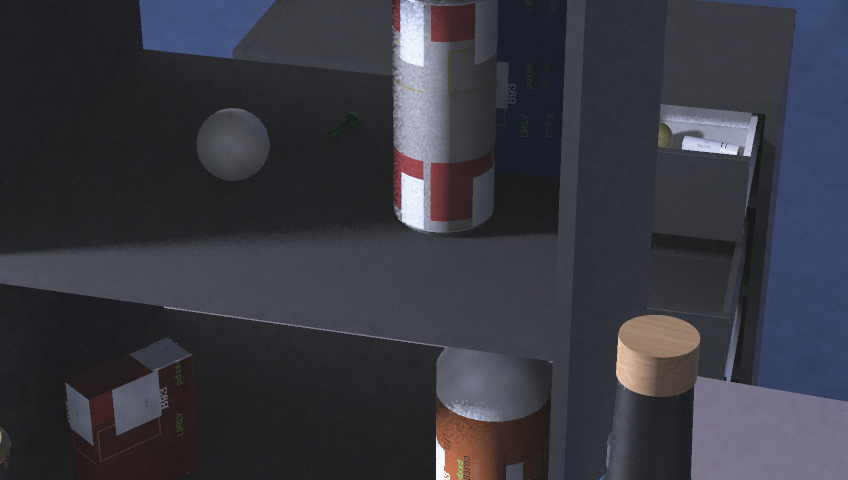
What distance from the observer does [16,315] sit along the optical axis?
3.402ft

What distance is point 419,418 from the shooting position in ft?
3.743

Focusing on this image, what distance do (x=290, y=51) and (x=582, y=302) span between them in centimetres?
141.7

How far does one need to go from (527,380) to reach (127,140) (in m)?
0.273

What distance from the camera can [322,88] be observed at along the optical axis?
3.651 feet

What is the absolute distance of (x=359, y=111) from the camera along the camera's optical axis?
42.64 inches

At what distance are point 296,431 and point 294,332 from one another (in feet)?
0.387

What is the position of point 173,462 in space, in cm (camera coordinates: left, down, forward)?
(14.9, 13.2, 107.8)

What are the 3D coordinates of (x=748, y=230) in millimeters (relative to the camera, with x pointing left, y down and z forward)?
(-420, -12, 2351)

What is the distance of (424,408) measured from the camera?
115.1 centimetres

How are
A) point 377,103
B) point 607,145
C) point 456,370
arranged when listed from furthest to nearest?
point 377,103 → point 456,370 → point 607,145

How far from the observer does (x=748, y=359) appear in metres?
2.274

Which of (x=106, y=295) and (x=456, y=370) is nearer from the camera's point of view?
(x=106, y=295)

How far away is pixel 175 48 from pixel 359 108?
2858 millimetres

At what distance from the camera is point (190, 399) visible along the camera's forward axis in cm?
106.9

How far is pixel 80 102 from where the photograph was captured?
1085 mm

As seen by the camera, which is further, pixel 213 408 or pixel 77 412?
pixel 213 408
